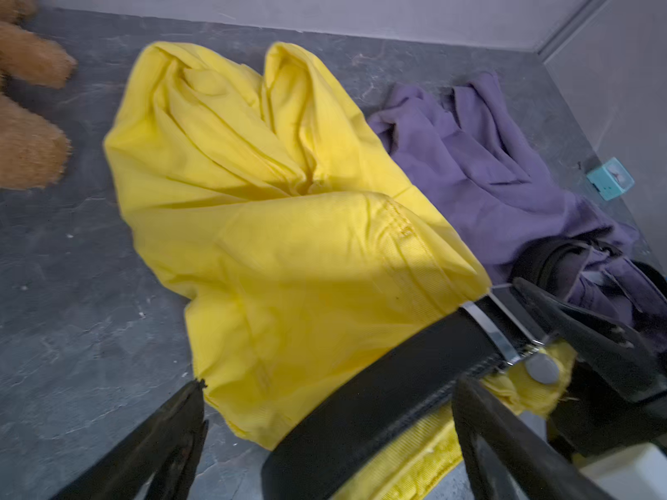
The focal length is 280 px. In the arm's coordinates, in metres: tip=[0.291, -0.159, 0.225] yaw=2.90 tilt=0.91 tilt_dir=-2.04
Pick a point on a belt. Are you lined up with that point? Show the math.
Belt: at (387, 389)
Going straight down, the gripper lands at: (275, 378)
Gap right in the picture ≈ 0.046 m
Gap up in the picture ≈ -0.002 m
Picture right, in the arm's axes = (cos(yaw), sin(yaw)) = (cos(2.90), sin(2.90)) = (-0.971, 0.239)
Picture up, in the arm's axes = (-sin(yaw), cos(yaw)) = (-0.239, -0.971)
Move = gap right × picture right + gap up × picture up = 0.046 × (-0.971, 0.239) + (-0.002) × (-0.239, -0.971) = (-0.044, 0.013) m
Goal = tip + move = (0.291, -0.159) + (-0.044, 0.013) = (0.247, -0.146) m
Distance to move = √((-0.044)² + 0.013²) = 0.046 m
Lined up (within 0.02 m)? 0.046 ≥ 0.02, so no
